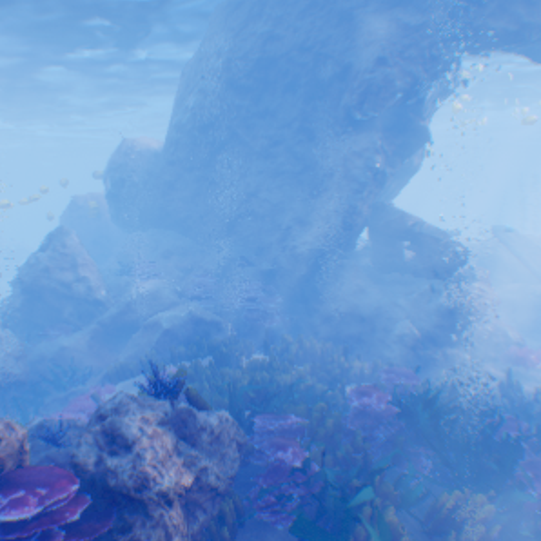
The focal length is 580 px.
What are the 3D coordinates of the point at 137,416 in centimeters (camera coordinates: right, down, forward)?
(-161, 171, 678)

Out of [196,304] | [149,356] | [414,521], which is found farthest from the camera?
[196,304]

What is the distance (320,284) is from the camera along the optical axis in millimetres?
19147

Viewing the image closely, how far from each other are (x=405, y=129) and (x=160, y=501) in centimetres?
1552

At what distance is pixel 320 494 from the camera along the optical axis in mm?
8006

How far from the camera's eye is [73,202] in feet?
89.3

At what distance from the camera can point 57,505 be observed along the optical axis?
5814 mm

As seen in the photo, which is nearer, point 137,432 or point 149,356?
point 137,432

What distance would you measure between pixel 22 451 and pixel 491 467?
23.7ft

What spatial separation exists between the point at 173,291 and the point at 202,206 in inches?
155

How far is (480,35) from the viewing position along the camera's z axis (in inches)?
638

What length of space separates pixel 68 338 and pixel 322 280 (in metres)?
8.29

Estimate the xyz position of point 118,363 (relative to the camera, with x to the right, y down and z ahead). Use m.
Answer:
(-4.11, 2.47, 15.24)

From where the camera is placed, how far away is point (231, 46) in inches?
749

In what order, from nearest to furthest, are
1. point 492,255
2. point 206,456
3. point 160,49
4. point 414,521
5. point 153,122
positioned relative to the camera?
point 206,456 < point 414,521 < point 160,49 < point 492,255 < point 153,122

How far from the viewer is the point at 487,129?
69415mm

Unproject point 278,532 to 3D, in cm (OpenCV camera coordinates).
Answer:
(6, 357, 815)

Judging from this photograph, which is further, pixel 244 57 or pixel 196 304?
pixel 244 57

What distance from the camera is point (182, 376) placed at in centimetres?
827

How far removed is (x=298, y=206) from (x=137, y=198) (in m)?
7.19

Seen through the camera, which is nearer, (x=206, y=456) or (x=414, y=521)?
(x=206, y=456)

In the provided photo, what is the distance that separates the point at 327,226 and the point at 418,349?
4459 millimetres

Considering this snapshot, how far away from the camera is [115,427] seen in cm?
670
